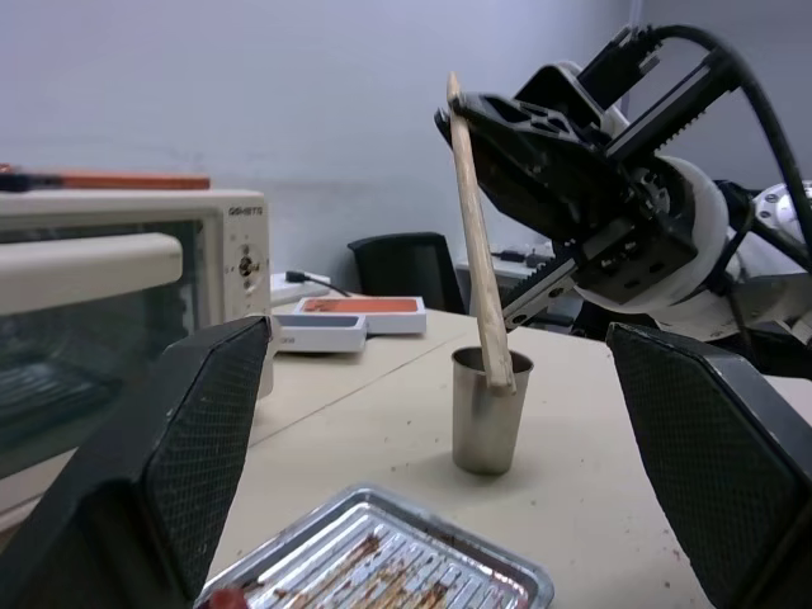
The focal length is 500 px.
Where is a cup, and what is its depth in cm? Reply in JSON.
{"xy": [491, 410], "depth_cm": 36.3}
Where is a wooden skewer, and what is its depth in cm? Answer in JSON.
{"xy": [481, 241], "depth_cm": 14.3}
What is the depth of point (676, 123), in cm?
17.5
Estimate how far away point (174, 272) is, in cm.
26.4
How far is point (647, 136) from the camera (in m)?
0.179
